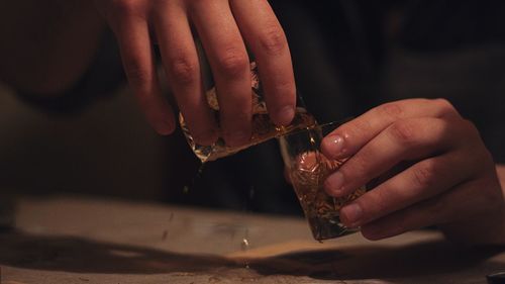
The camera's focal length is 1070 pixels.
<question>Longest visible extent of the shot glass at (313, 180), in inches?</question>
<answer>Estimated 2.7in.</answer>
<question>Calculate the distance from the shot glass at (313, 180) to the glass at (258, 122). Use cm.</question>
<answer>Roughly 5.2cm in a straight line.</answer>
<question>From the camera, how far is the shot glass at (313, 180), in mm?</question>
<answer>660mm or so.</answer>
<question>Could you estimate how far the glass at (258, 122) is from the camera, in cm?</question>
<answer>That's 64.5cm.</answer>
